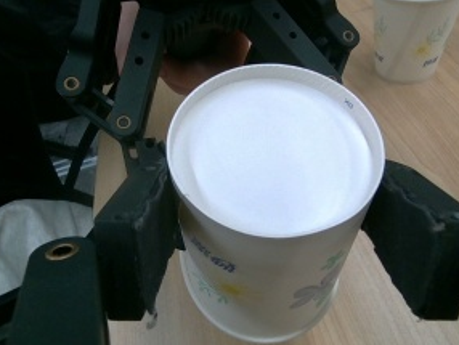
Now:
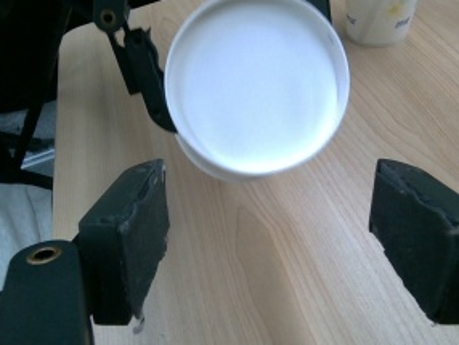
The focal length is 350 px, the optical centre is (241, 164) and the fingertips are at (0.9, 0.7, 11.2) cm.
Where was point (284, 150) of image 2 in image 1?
[307, 214]
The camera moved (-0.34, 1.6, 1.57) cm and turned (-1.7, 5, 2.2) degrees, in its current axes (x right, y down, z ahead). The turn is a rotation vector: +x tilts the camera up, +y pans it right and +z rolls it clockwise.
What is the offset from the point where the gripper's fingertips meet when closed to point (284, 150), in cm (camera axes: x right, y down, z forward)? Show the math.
In image 1: (307, 214)
Lens distortion: small
With the camera's turn undone = (307, 214) rotated by (1.7, -5, -2.2) degrees = (277, 201)
Shift in y = 201 - 150 = 51 px
Pixels from centre = 201 - 164 = 37 px
Depth = (focal length · move down - pixels from centre · move ahead) / shift = (350 · 1.6 - 37 · 1.57) / 51 = (560 - 58.09) / 51 = 501.91 / 51 = 9.8 cm
Right of the camera = (x - centre x) · depth / focal length = (284 - 241) · 9.8 / 350 = 1.2 cm
Down from the camera = (y - centre y) · depth / focal length = (150 - 164) · 9.8 / 350 = -0.4 cm
Offset = (right, down, depth) - fingertips = (1.2, -0.4, 9.8) - (0.9, 0.7, 11.2) = (0.3, -1.1, -1.4) cm
Would closing now pinch that exact spot? maybe
